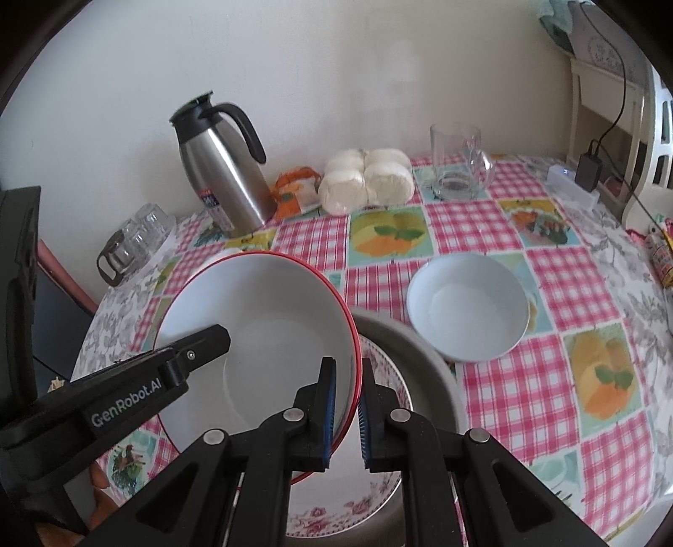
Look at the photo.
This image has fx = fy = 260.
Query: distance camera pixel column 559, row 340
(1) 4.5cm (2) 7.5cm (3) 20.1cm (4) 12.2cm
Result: (3)
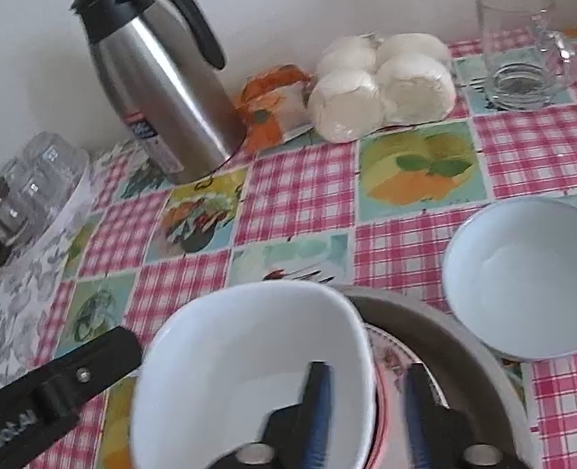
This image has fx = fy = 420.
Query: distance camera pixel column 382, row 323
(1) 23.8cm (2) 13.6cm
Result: (1)
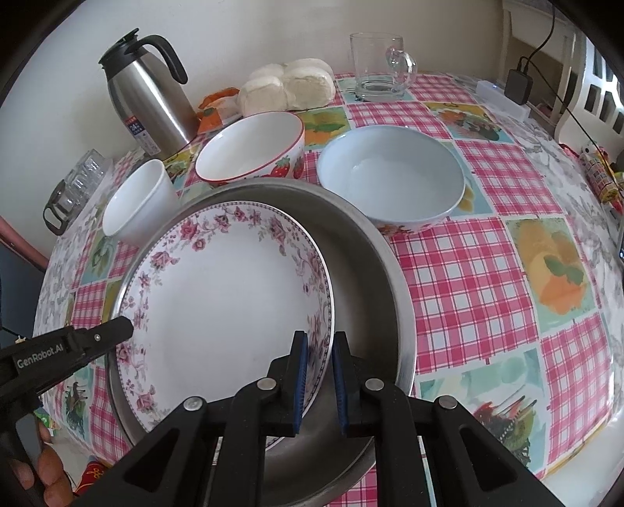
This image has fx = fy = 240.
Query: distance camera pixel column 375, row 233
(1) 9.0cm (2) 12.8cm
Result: (2)
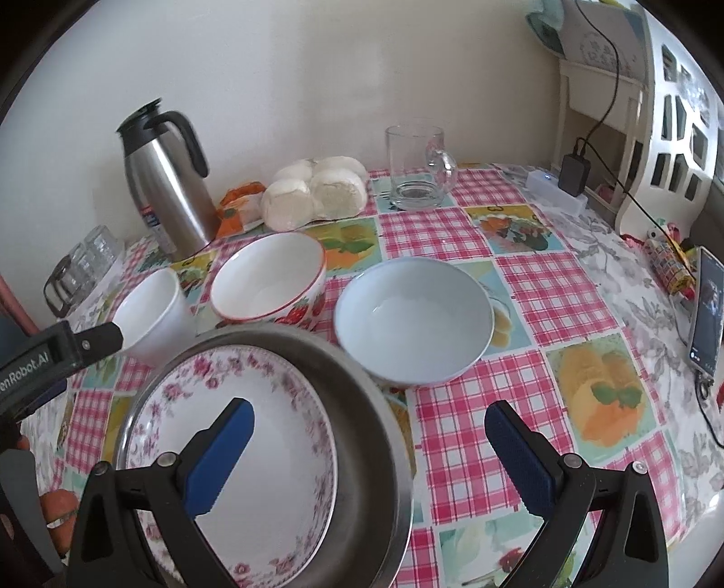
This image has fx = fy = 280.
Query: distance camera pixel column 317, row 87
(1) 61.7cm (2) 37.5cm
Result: (2)
